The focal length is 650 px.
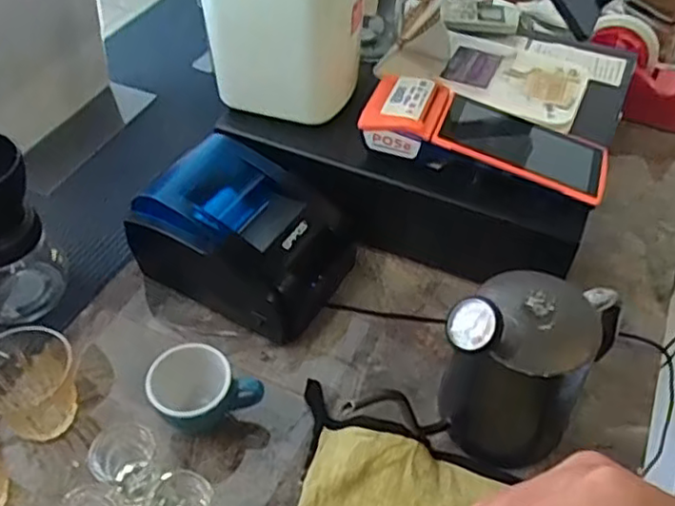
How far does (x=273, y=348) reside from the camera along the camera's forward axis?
23.17 inches

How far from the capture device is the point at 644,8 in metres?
0.989

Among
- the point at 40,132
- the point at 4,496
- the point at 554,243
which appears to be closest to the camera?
the point at 4,496

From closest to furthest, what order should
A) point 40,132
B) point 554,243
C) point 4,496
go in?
1. point 4,496
2. point 554,243
3. point 40,132

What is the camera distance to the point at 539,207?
573mm

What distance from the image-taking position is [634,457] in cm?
52.9

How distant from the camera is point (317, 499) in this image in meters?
0.479

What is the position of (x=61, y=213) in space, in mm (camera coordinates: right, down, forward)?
(-281, -40, 667)

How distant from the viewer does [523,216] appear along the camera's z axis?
57.1cm

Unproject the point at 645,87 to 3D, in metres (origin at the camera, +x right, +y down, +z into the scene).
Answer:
(0.378, -0.202, 0.801)

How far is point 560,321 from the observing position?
1.459ft

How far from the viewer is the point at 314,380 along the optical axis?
55.9 centimetres

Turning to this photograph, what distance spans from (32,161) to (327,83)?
342 millimetres

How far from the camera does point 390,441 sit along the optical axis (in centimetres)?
49.9

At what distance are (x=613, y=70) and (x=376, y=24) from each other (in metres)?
0.276

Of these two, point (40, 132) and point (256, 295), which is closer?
point (256, 295)

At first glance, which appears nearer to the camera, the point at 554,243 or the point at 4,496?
the point at 4,496

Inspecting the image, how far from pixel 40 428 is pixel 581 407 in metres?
0.439

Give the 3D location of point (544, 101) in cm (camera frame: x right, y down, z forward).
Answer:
(20.8, -15.3, 65.9)

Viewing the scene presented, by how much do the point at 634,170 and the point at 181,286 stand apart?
56.5cm

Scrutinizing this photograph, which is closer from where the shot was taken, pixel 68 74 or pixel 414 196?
pixel 414 196

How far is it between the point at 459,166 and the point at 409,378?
0.191 metres

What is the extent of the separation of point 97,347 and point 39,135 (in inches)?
10.94
